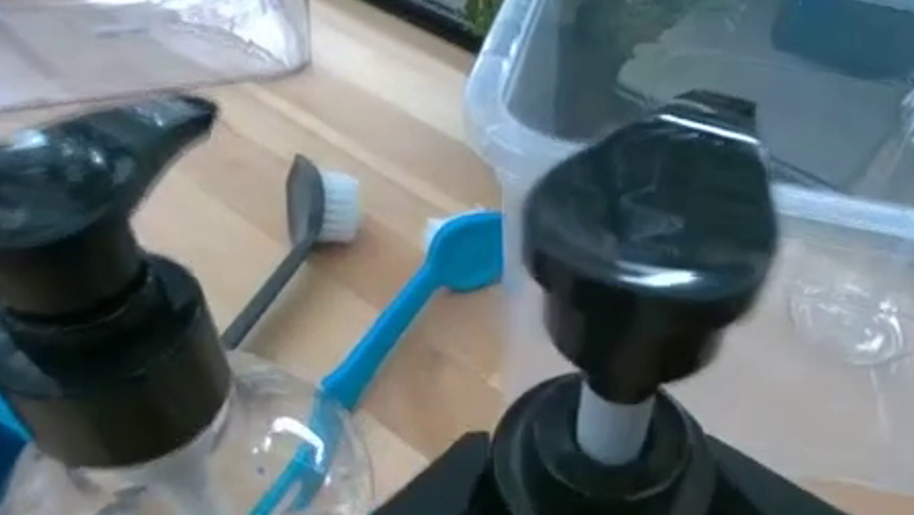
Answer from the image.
From the camera's view, to catch the bottle @ [191, 477] before it topples sideways into the black pump cap @ [650, 216], put the support on its left or right side?
Right
A shout from the camera bounces off each object. Which of the bottle @ [191, 477] or the black pump cap @ [650, 216] sends its echo back quicker?
The black pump cap
If a laser pointer held at the bottle @ [191, 477] put its dot on the black pump cap @ [650, 216], in which direction across the image was it shining, left or right?
Right
Scanning this photo from bottom to top, which do you reach first, the black pump cap @ [650, 216] or the bottle @ [191, 477]?
The bottle
If your eyes travel down the frame, which of the black pump cap @ [650, 216] or the bottle @ [191, 477] is the final one they meet?
The bottle
